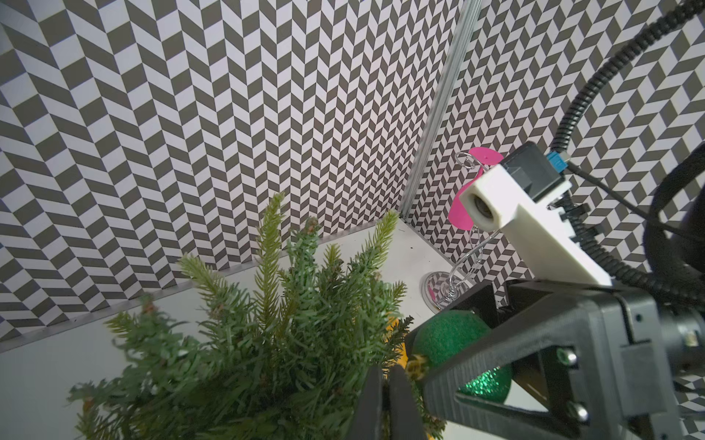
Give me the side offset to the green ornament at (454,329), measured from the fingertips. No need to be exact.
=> right by 5 cm
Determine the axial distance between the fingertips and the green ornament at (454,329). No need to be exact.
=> ~3 cm
